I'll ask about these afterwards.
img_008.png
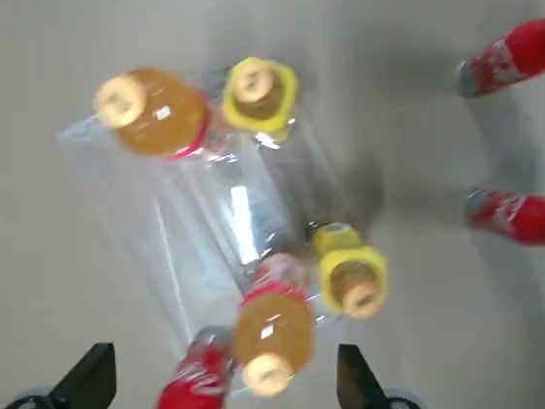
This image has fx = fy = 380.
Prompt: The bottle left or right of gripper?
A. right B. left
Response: A.

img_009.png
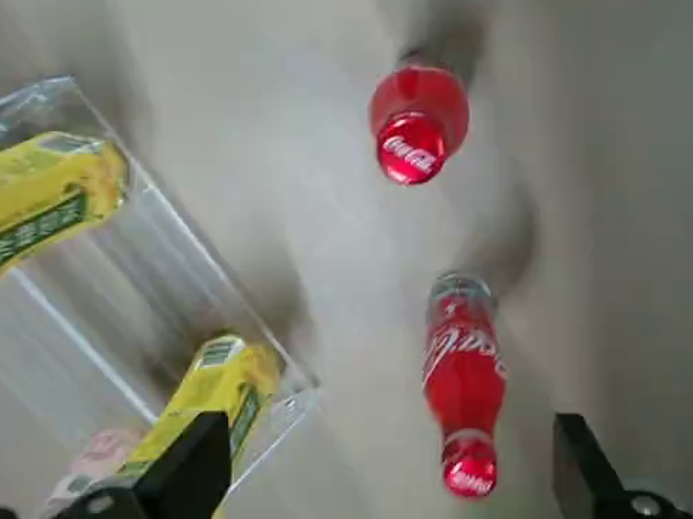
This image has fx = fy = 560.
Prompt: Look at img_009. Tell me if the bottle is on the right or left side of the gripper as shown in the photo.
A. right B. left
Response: A.

